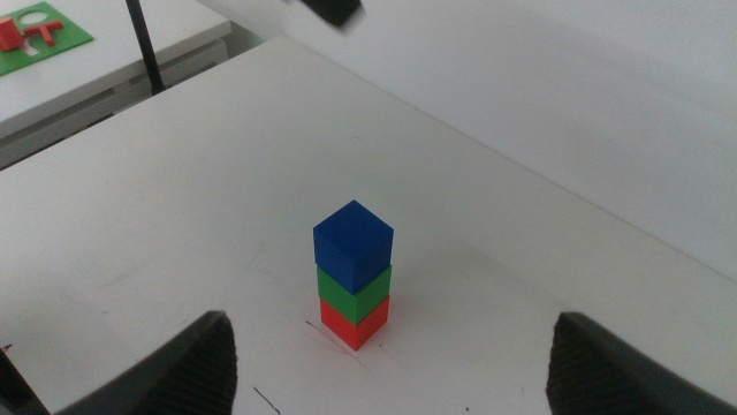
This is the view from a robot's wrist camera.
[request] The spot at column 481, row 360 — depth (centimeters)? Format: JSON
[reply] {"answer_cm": 53.3}
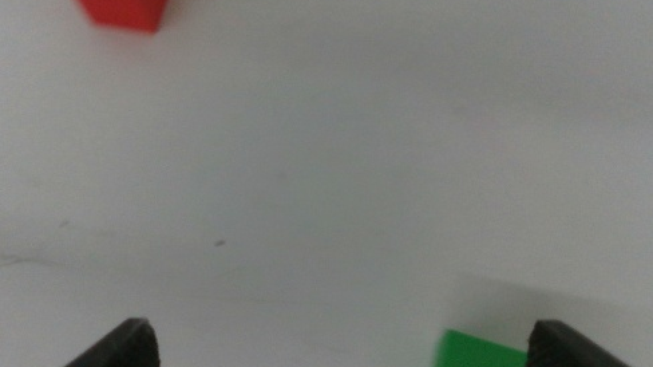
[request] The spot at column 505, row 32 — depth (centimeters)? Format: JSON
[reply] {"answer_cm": 44.6}
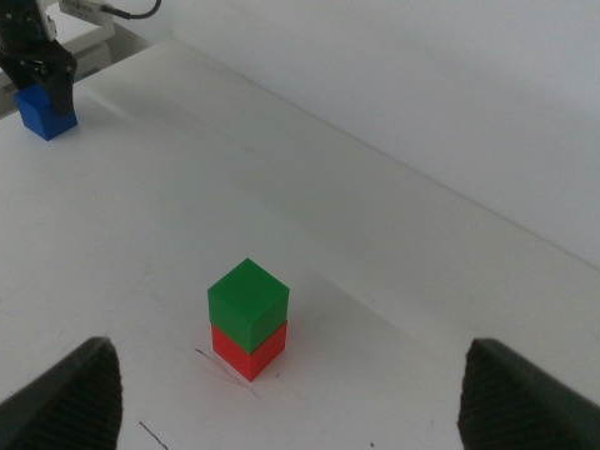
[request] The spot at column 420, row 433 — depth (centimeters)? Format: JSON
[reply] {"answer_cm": 51.5}
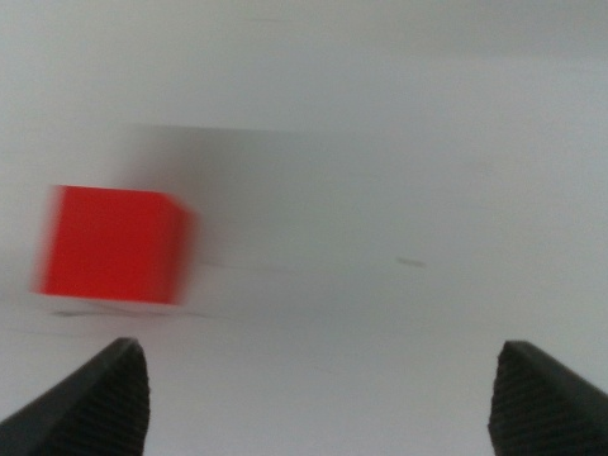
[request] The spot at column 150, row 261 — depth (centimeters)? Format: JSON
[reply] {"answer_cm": 23.7}
